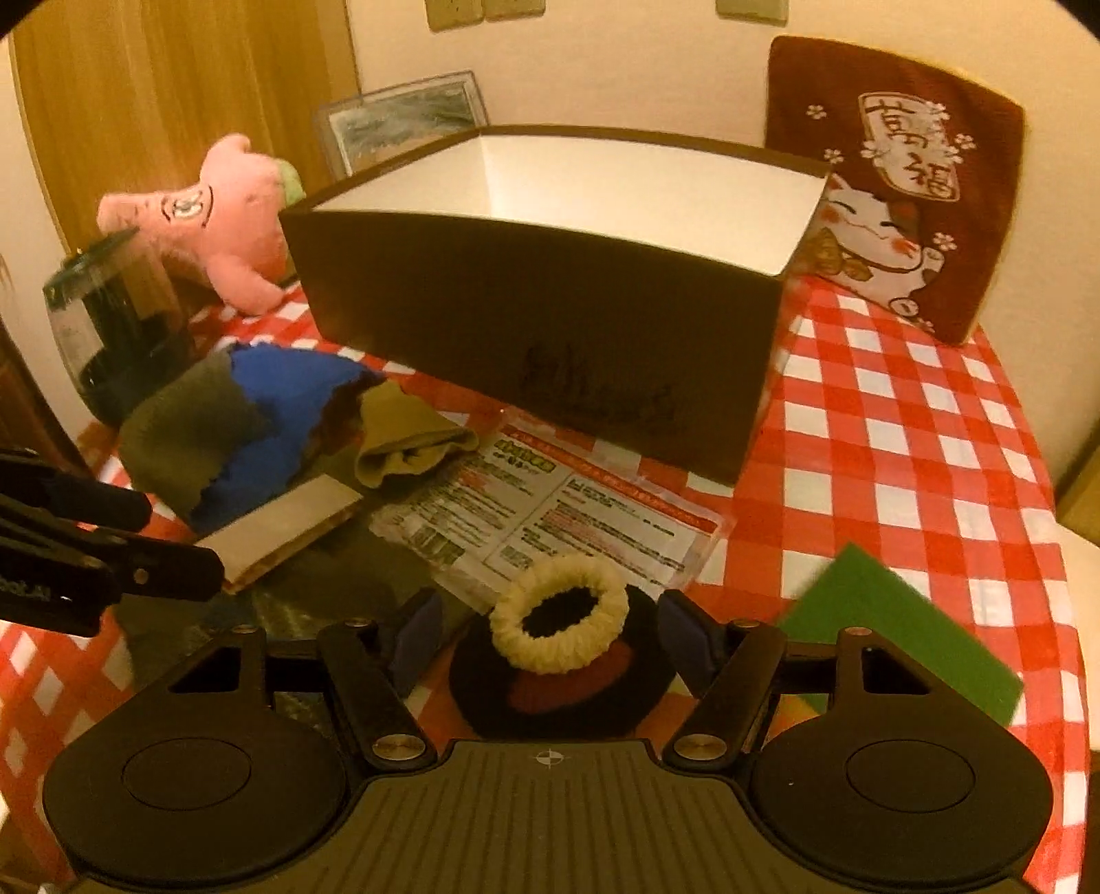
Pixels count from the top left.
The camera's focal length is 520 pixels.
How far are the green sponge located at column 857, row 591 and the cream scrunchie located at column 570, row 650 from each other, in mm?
Roughly 117 mm.
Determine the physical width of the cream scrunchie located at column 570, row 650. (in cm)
Roughly 5.0 cm.
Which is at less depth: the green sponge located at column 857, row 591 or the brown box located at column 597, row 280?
The green sponge.
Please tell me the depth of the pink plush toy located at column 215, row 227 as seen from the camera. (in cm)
Roughly 37.2 cm.
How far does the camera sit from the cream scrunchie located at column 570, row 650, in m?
Roughly 0.174 m.
